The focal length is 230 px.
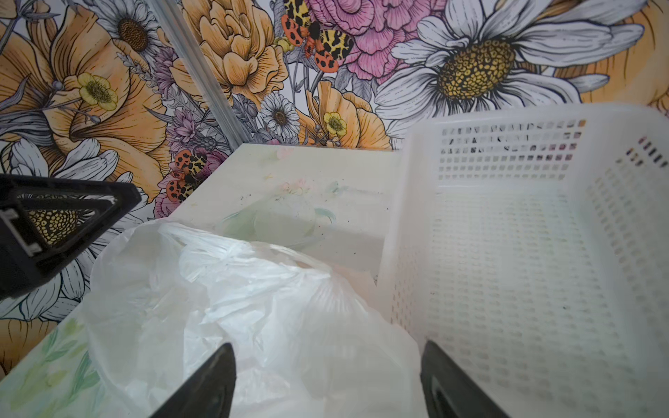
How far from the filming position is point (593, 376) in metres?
0.214

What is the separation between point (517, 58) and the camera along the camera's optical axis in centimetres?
33.9

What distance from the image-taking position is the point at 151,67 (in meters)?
0.544

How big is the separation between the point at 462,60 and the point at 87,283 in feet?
2.737

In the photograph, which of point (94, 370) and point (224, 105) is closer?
point (94, 370)

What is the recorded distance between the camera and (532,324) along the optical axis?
0.818ft

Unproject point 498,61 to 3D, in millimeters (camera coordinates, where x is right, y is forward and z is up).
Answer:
(256, 352, 225)

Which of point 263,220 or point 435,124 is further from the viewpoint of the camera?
point 263,220

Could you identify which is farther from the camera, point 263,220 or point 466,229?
point 263,220

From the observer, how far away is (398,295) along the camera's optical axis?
22.8 cm

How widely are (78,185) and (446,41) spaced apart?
0.475m

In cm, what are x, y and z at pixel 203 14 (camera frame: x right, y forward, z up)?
(-27.8, 52.5, 43.5)

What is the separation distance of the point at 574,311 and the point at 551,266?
0.166ft

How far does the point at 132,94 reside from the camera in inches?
20.59

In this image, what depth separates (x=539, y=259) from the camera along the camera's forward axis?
0.287 metres

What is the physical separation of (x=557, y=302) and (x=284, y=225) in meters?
0.396

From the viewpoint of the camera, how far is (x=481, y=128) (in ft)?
1.101

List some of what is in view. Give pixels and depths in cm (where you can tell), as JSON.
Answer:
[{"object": "film", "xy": [253, 307]}, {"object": "white perforated basket", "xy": [543, 253], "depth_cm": 29.1}]
